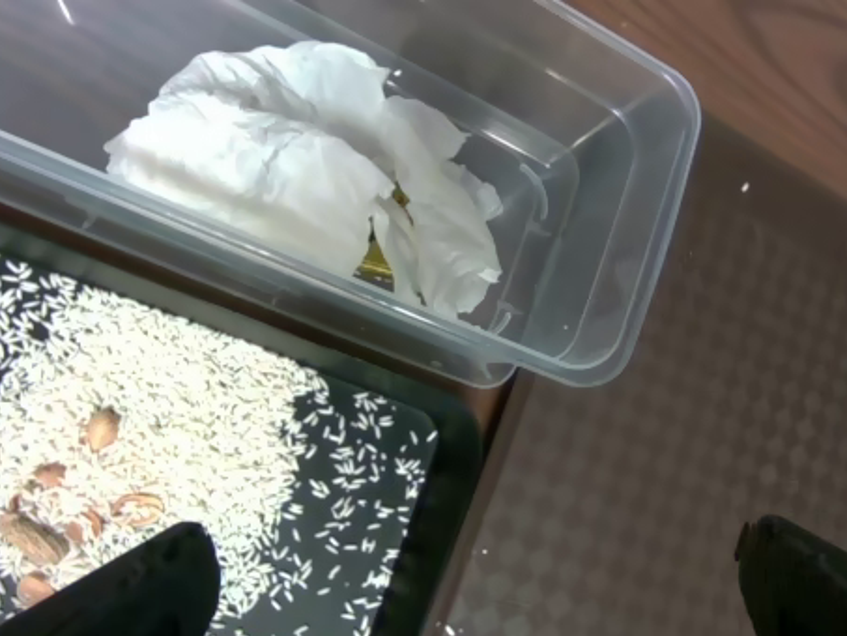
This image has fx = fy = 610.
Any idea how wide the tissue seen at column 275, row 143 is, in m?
Best guess: 0.139 meters.

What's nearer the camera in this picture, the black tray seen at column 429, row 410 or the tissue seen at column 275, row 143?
The tissue.

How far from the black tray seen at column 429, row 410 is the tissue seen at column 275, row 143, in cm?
It's about 14.2 centimeters.

